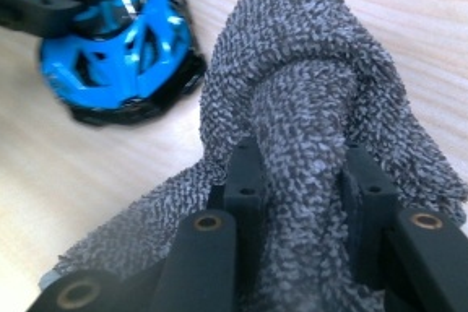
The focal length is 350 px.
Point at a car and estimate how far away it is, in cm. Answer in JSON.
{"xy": [124, 64], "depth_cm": 14.7}
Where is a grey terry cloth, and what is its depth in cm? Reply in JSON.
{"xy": [304, 91], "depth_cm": 9.4}
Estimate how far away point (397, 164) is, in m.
0.099
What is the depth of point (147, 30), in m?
0.149
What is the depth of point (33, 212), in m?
0.150
